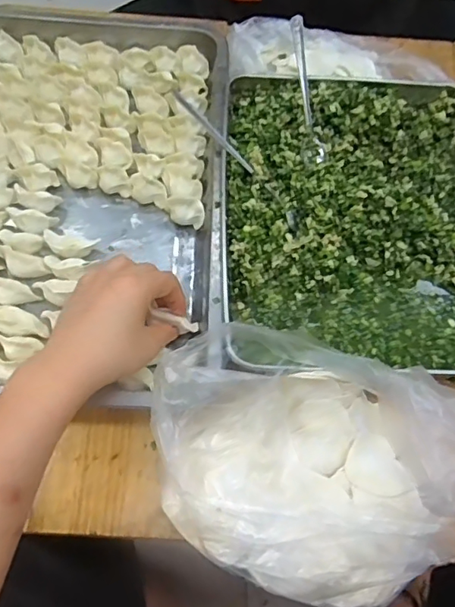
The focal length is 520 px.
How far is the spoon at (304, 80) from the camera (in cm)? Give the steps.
Opposite edges: (293, 16), (320, 163)
Physical size parallel to the image plane ≈ 16.5 cm
Size in pixels = √((320 - 293)² + (163 - 16)²) = 149 px
Distance from the camera = focal length × physical size / size in pixels = 520 × 16.5 / 149 = 57.6 cm
